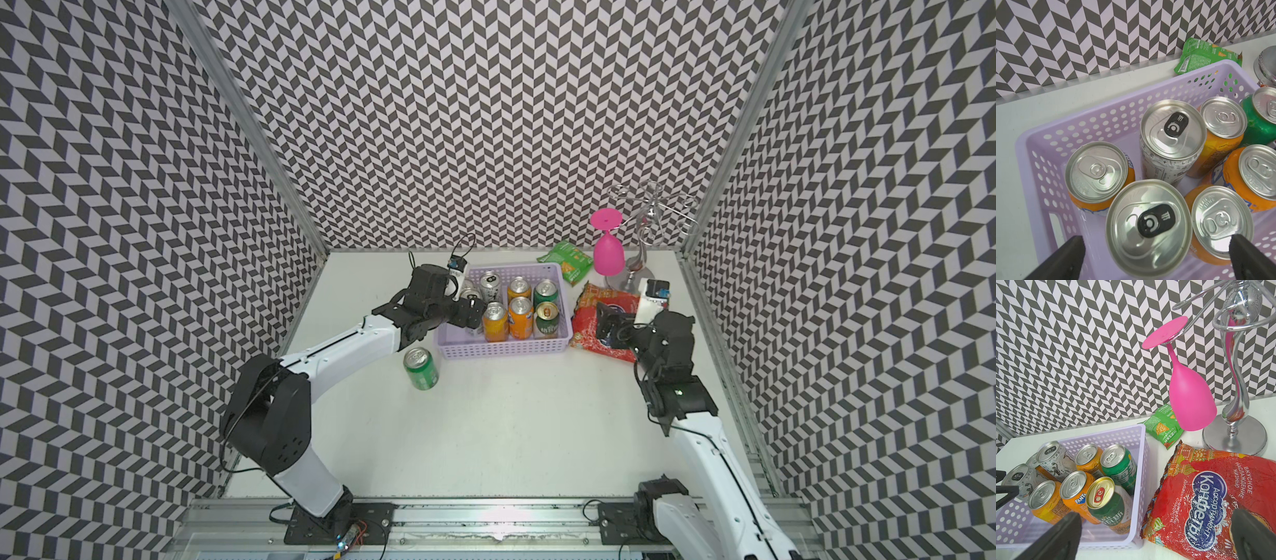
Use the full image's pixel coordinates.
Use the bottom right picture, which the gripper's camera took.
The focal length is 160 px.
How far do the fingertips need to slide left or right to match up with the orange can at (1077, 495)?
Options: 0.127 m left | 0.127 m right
0.127 m left
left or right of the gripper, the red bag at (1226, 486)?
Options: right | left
right
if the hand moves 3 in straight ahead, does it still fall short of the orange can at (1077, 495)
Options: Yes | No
Yes
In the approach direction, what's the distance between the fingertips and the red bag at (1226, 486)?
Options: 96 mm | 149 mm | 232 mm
149 mm
